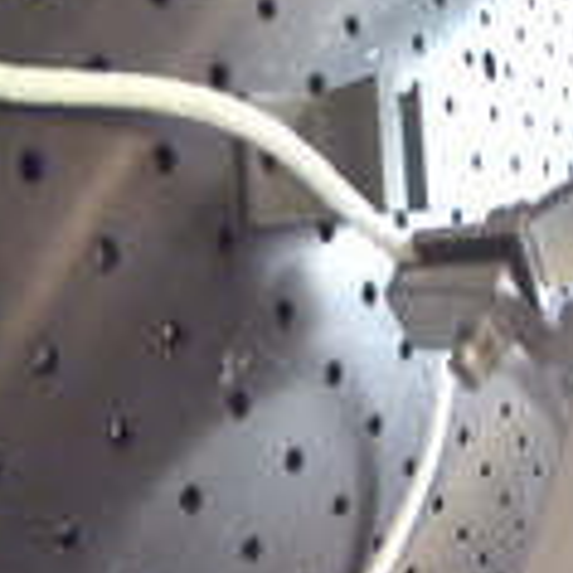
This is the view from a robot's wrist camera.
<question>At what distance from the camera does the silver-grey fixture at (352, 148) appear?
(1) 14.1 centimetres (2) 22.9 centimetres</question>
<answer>1</answer>
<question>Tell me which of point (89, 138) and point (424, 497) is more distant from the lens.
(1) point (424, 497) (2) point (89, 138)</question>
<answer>1</answer>
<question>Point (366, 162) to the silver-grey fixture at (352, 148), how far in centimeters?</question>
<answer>0.7 centimetres.</answer>
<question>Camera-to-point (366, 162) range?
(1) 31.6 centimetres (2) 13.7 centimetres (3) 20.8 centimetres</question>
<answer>2</answer>
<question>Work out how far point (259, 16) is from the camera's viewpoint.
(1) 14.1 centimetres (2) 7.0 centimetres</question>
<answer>1</answer>
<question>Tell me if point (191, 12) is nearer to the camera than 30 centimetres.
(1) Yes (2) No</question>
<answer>1</answer>
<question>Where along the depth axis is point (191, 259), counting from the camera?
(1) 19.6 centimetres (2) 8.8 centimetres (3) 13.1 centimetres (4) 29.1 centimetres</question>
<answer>3</answer>
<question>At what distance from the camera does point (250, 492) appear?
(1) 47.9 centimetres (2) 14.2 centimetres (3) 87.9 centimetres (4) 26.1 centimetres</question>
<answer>2</answer>
